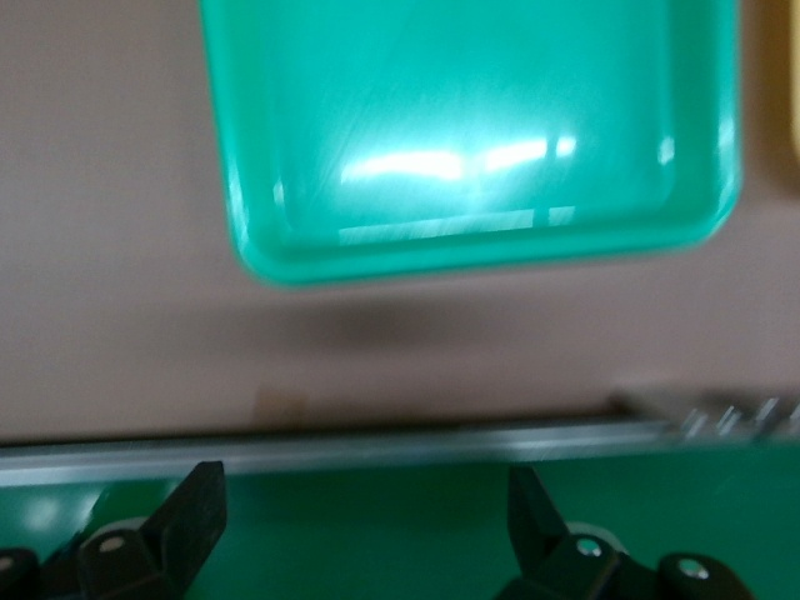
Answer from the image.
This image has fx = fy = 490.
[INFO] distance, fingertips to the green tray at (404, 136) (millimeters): 177
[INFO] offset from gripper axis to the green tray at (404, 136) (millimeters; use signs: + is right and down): [13, -136]
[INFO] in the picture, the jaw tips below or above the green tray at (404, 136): below
